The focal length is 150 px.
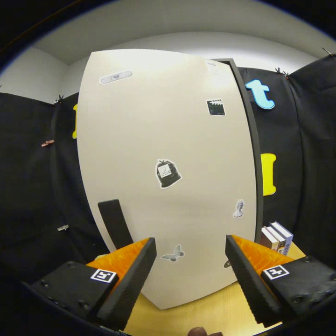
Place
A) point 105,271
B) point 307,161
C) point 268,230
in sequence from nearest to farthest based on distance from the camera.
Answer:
1. point 105,271
2. point 268,230
3. point 307,161

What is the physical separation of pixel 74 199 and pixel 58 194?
12.0 cm

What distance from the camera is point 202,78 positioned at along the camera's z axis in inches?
11.25

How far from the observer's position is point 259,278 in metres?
0.06

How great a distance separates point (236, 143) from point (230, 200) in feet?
0.48

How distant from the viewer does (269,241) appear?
0.44 metres

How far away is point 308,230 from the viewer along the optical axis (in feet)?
2.26

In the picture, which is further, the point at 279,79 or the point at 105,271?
the point at 279,79

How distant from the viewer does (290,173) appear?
2.686ft

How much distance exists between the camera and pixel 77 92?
86.8cm

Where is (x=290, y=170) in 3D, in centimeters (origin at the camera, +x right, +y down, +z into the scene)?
(84.1, 1.1, 81.8)

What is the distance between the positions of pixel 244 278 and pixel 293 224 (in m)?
1.30

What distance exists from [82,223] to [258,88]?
1572 mm

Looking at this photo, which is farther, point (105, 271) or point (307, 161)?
point (307, 161)

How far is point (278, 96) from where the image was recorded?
0.77m

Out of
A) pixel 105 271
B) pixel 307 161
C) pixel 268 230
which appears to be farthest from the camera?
pixel 307 161

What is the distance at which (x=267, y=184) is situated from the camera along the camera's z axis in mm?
858

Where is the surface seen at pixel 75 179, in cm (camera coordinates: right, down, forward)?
(-58.9, 7.4, 84.2)

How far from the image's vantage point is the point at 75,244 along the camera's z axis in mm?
789

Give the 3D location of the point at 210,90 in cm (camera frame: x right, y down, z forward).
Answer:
(8.9, -20.3, 29.1)

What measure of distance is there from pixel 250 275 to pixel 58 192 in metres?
1.07

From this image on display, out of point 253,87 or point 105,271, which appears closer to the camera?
point 105,271

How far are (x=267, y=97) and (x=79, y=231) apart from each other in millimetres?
1651
